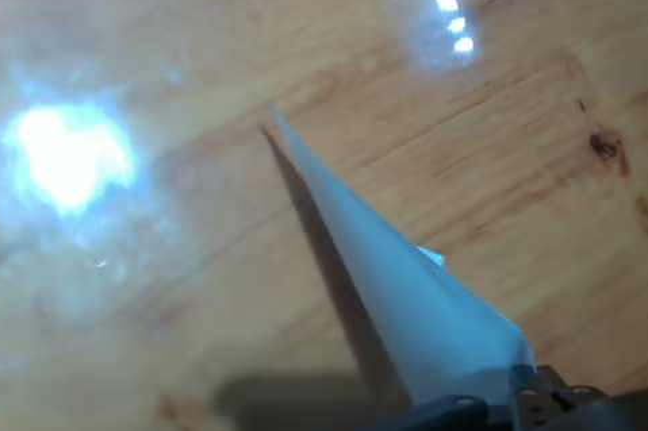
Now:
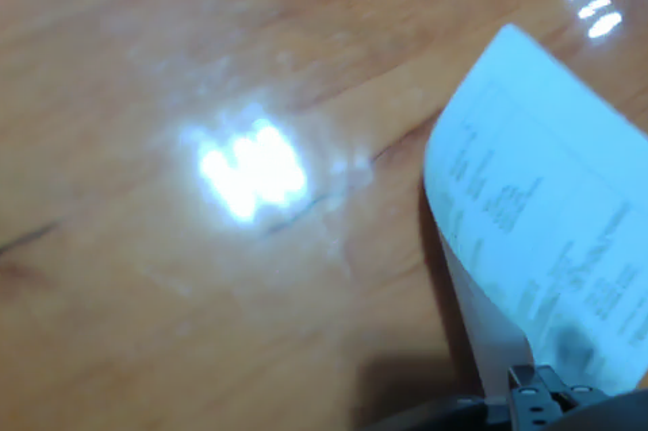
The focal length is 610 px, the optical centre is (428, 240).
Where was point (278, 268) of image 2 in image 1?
out of view
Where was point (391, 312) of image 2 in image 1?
[82, 355]
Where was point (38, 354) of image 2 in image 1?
out of view
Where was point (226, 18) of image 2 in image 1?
out of view
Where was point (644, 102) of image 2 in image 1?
[337, 170]
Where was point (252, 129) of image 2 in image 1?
out of view
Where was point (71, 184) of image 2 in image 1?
out of view
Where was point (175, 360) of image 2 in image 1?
out of view
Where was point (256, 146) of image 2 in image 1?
out of view
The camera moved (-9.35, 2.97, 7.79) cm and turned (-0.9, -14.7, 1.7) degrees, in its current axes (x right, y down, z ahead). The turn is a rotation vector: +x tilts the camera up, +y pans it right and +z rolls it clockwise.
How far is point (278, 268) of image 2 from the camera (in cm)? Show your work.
Same point in image 1: out of view, so can't triangulate
Depth ≈ 36.5 cm
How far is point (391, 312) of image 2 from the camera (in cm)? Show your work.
Same point in image 1: (82, 355)
Lens distortion: small
Corrected for the turn = (82, 355) rotated by (0.9, 14.7, -1.7) degrees = (270, 341)
Parallax in x = 270 - 391 = -121 px
Pixels from centre = 270 - 428 = -158 px
Depth = (focal length · move right - pixels from centre · move ahead) / parallax = (610 · (-9.35) - (-158) · 7.79) / (-121) = (-5703.5 - (-1230.82)) / (-121) = -4472.68 / (-121) = 37.0 cm
